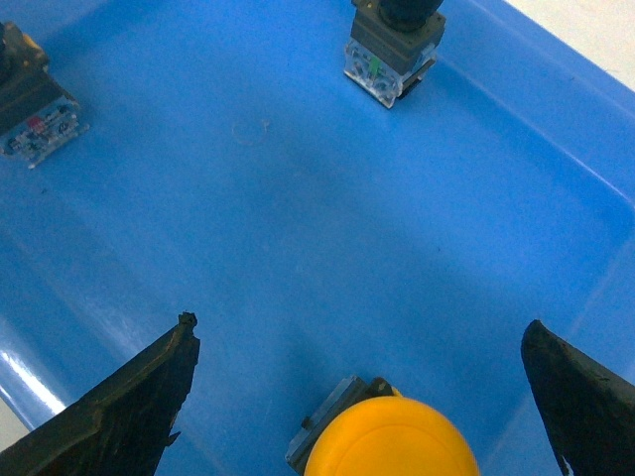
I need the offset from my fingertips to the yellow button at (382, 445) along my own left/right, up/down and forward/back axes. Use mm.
3 mm to the right, 5 mm down and 25 mm back
